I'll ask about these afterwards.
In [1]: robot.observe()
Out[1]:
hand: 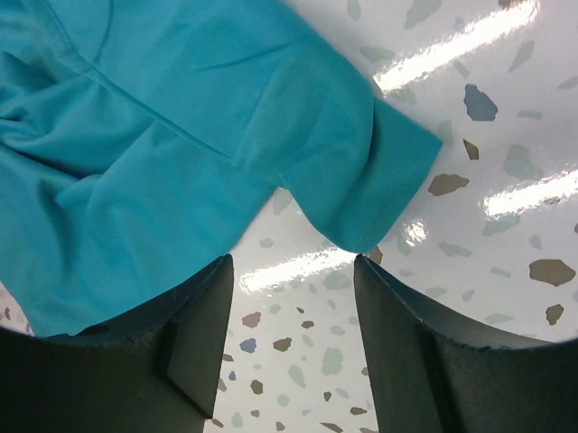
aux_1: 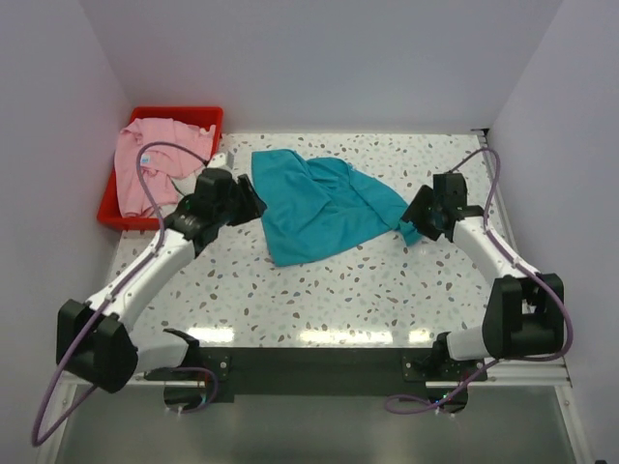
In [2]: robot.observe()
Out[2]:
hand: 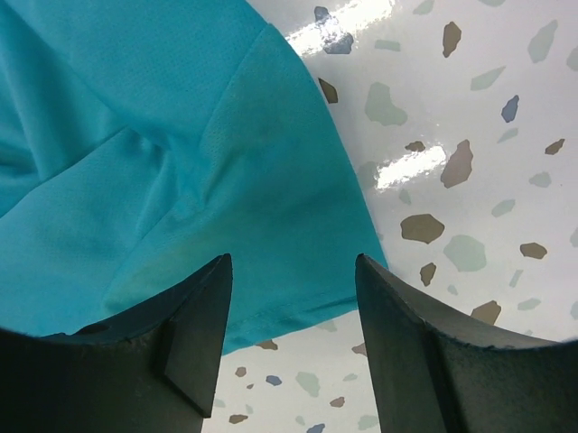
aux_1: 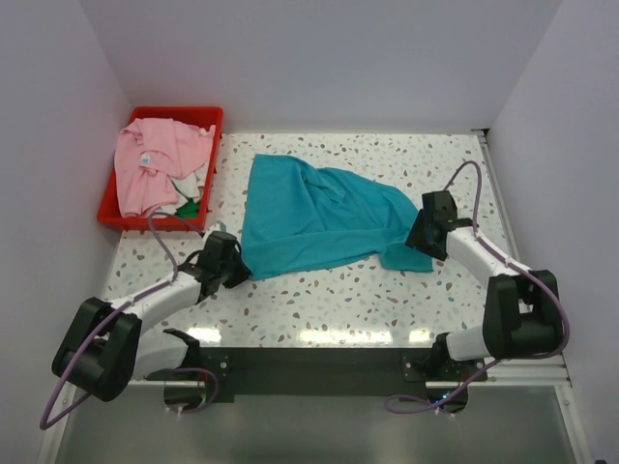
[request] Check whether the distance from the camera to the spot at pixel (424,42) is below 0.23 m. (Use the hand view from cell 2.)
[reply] Yes
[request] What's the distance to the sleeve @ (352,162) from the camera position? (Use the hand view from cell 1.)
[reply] ~0.188 m
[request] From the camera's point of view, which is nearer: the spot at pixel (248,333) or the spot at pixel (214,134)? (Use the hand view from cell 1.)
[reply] The spot at pixel (214,134)
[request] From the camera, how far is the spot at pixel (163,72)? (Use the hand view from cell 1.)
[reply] ~0.234 m
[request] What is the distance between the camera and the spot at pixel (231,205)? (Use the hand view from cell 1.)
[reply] ~0.248 m
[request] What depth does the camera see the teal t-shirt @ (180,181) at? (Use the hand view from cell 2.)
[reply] ~0.163 m
